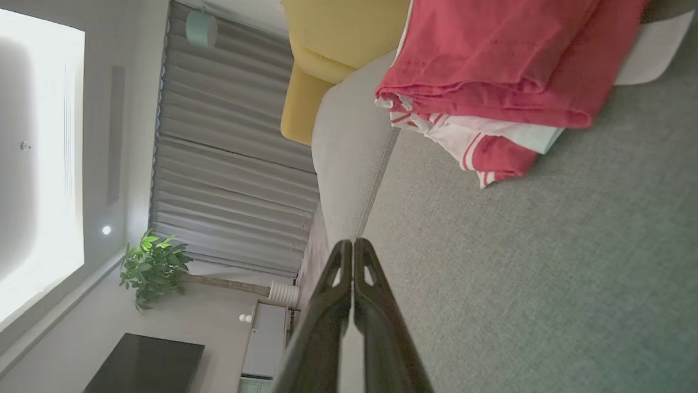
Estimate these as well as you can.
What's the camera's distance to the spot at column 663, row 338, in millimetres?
About 91 millimetres.
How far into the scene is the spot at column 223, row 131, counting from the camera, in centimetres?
About 354.2 centimetres.
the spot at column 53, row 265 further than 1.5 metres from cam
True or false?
True.
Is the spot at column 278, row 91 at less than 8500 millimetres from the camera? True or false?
True.
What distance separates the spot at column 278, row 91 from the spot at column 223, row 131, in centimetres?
About 81.0 centimetres.
